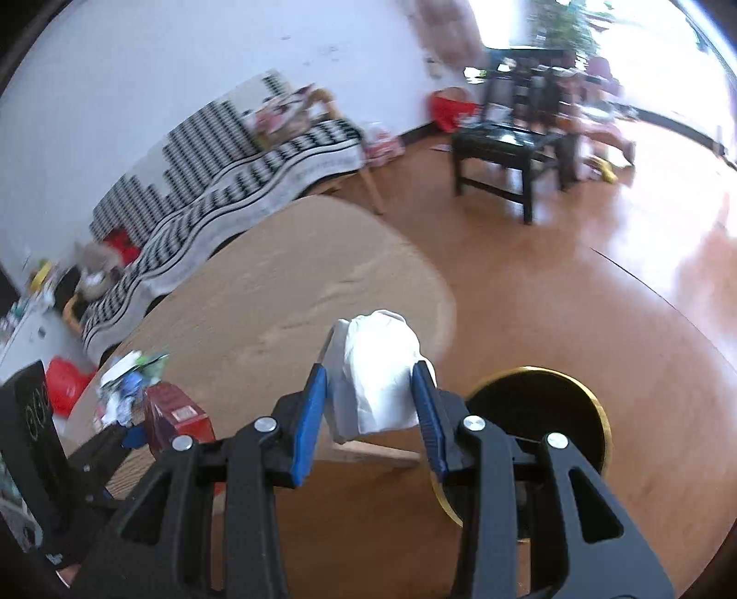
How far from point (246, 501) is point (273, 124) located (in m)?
1.249

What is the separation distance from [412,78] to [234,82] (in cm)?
122.4

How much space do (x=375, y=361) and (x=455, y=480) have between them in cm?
6.4

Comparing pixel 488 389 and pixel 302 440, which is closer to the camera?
pixel 302 440

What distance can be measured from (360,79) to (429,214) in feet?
3.870

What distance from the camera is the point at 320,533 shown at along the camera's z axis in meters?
0.489

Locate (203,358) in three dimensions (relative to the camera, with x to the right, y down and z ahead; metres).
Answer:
(-0.228, 0.078, 0.333)

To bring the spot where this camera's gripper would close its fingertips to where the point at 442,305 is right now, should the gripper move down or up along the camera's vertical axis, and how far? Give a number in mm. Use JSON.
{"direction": "up", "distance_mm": 33}

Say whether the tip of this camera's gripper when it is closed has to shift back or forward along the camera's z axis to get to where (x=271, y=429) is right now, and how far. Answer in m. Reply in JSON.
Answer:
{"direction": "back", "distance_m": 0.056}

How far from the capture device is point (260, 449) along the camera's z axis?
66 millimetres

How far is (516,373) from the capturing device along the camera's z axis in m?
0.354

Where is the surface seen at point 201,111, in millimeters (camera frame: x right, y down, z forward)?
(-923, -1042, 1080)

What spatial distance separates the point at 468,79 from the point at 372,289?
242.1 centimetres

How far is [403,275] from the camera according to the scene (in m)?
0.292

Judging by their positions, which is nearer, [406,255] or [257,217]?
[406,255]

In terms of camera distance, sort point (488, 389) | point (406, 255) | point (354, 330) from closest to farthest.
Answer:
point (354, 330) < point (406, 255) < point (488, 389)

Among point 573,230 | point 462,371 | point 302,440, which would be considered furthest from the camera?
point 573,230

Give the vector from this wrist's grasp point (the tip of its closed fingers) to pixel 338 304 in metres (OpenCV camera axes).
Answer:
(-0.034, -0.034, 0.172)

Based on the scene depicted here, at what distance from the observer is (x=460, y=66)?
159.0 cm

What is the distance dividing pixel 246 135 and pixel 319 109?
0.460m

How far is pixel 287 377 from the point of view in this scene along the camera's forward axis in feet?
0.851

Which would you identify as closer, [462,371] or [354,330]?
[354,330]

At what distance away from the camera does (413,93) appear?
5.333ft

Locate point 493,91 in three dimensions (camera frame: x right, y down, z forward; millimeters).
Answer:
(546, -929, 901)

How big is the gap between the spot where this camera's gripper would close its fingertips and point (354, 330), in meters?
0.024

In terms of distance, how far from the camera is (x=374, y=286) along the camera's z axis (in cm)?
29.8

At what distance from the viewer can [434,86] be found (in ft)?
5.378
